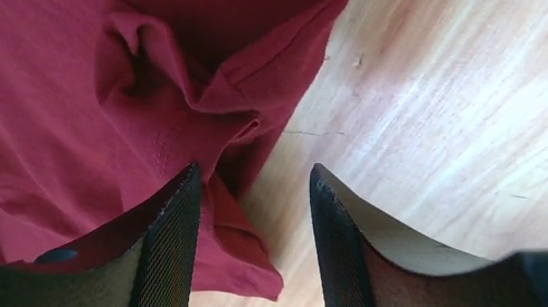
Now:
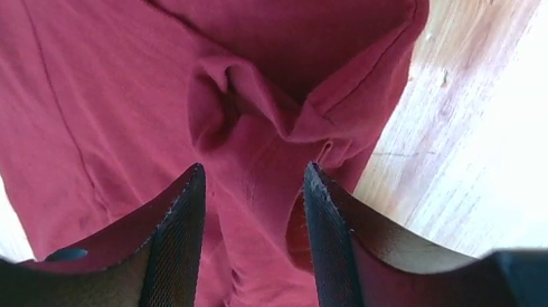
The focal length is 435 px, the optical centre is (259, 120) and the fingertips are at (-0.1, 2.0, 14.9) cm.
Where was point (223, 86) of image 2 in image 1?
[133, 46]
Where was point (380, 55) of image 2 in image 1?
[299, 30]
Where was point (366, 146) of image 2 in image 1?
[277, 124]
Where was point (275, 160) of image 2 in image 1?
[186, 133]
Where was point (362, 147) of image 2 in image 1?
[274, 124]
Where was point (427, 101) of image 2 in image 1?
[342, 81]
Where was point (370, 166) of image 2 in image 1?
[280, 144]
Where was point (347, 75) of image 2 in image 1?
[263, 47]
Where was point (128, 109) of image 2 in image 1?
[17, 69]
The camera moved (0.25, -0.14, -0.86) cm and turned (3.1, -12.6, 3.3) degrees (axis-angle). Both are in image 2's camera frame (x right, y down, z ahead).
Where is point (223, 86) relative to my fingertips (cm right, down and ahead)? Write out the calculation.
Same point in image 1: (133, 46)
Lens distortion: small
Corrected for the turn = (133, 46) rotated by (-3.1, 12.6, -3.3) degrees = (229, 77)
Parallax in y = 77 - 86 = -9 px, too small to triangulate
Depth: about 19.1 cm
Right of the camera = (x - centre x) * depth / focal length = (223 - 259) * 19.1 / 435 = -1.6 cm
Down from the camera = (y - centre y) * depth / focal length = (86 - 120) * 19.1 / 435 = -1.5 cm
From the fingertips = (right, down, depth) - fingertips = (-1.6, -1.5, 19.1) - (-0.1, 2.0, 14.9) = (-1.5, -3.5, 4.2) cm
Between the fingers? no
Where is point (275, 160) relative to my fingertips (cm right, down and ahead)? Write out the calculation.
Same point in image 1: (186, 133)
Lens distortion: small
Corrected for the turn = (186, 133) rotated by (-3.1, 12.6, -3.3) degrees = (284, 158)
Parallax in x = 284 - 275 = 9 px, too small to triangulate
Depth: about 16.9 cm
Right of the camera = (x - centre x) * depth / focal length = (275 - 259) * 16.9 / 435 = 0.6 cm
Down from the camera = (y - centre y) * depth / focal length = (160 - 120) * 16.9 / 435 = 1.6 cm
From the fingertips = (right, down, depth) - fingertips = (0.6, 1.6, 16.9) - (-0.1, 2.0, 14.9) = (0.7, -0.4, 2.0) cm
Between the fingers? no
